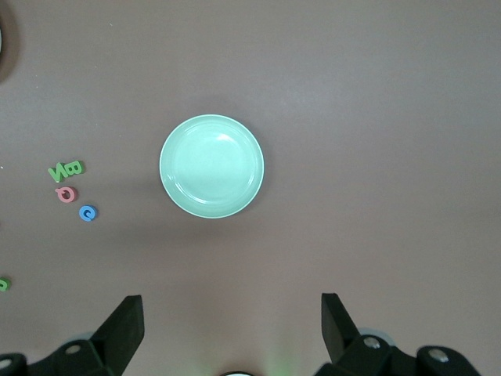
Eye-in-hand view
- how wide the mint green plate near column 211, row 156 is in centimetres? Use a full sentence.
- In reality, the mint green plate near column 211, row 156 is 19.7 centimetres wide.
